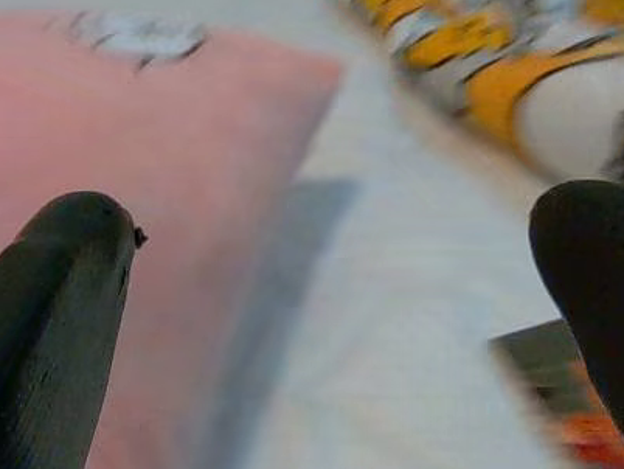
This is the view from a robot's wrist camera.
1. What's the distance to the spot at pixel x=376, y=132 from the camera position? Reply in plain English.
Looking through the camera, the spot at pixel x=376, y=132 is about 0.482 m away.
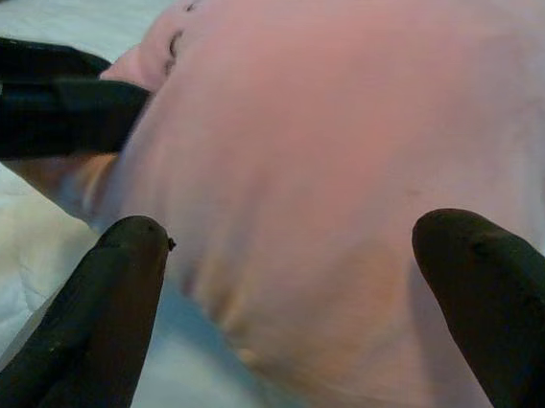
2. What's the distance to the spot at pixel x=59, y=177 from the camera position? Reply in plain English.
Looking through the camera, the spot at pixel x=59, y=177 is about 0.173 m away.
